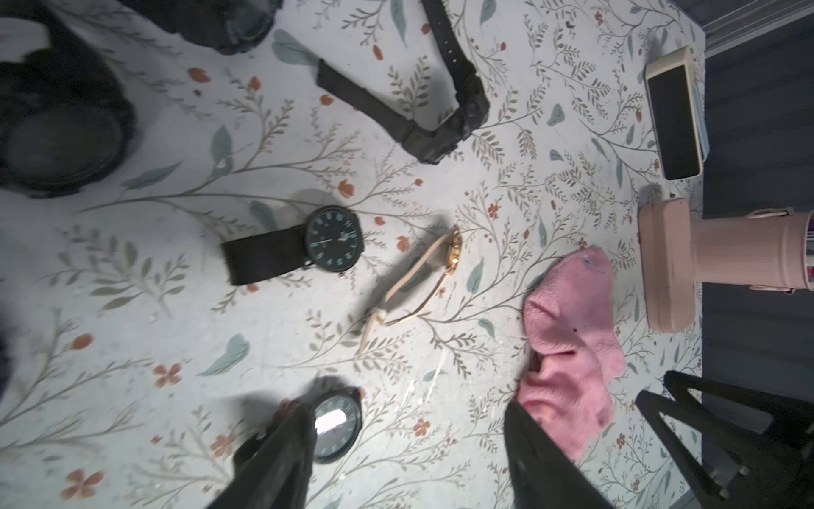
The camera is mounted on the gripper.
Question: Give the fingertip-relative position of the black watch near [323, 242], gripper frame.
Answer: left: 5.1 centimetres; up: 1.4 centimetres; forward: 9.9 centimetres

Question: Which way must you shift to be aligned with the pink cloth near [564, 395]: left or right?
Answer: right

Question: Still short of the pink cloth near [564, 395] after the jaws advance 9 centimetres straight ahead? Return a boolean.
Answer: true

